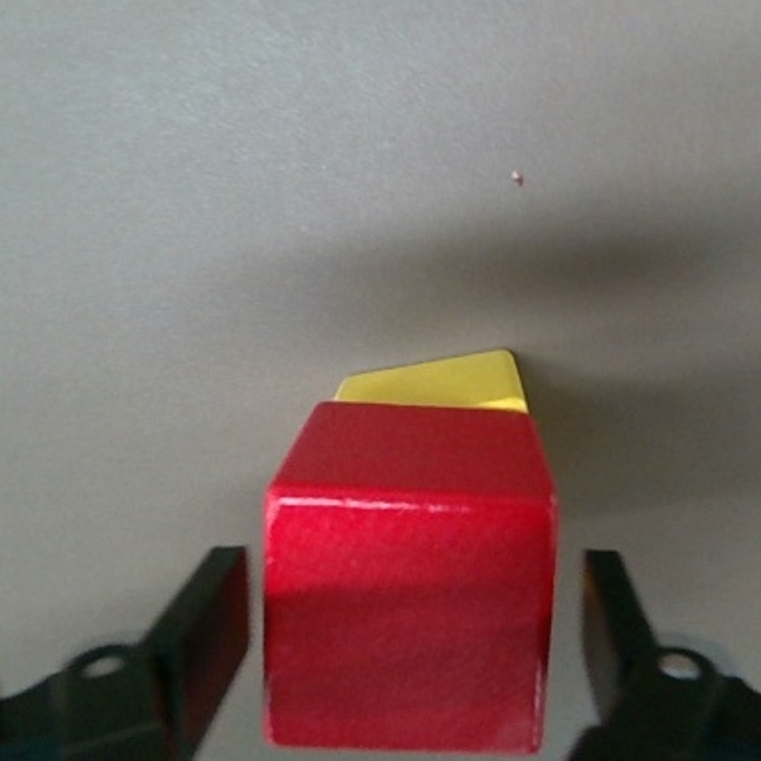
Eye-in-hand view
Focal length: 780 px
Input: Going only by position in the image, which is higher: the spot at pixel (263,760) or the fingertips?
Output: the fingertips
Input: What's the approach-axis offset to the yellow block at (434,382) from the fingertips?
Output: approximately 4.9 cm
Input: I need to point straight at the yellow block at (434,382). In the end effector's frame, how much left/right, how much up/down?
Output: right 0.2 cm and up 3.3 cm
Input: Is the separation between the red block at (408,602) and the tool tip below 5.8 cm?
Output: yes
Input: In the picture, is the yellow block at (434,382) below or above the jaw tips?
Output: above
